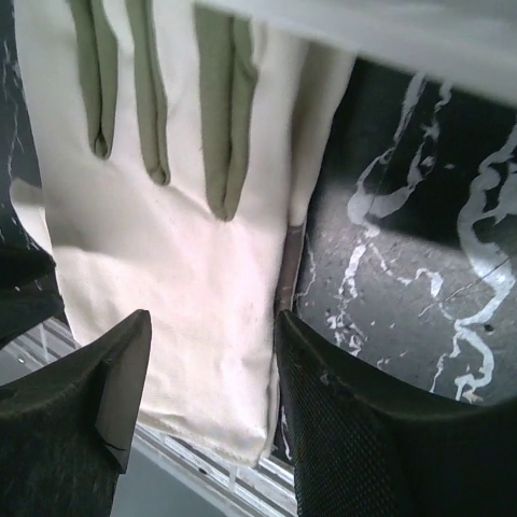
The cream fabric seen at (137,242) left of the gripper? Yes
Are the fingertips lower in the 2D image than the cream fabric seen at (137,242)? Yes.
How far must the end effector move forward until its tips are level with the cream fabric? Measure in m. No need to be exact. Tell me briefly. 0.06 m ahead.
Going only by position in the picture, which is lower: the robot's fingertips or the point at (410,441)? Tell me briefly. In the picture, the point at (410,441) appears lower than the robot's fingertips.
